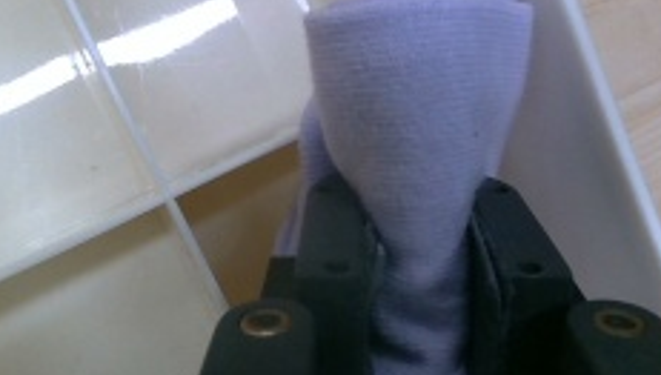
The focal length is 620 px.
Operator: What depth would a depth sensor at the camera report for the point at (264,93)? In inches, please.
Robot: 5.8in
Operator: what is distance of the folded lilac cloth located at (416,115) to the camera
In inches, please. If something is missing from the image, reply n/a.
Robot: 3.2in
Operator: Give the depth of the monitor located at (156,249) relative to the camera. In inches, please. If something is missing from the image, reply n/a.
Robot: n/a
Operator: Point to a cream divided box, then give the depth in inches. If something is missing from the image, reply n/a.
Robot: (585,130), 3.6in
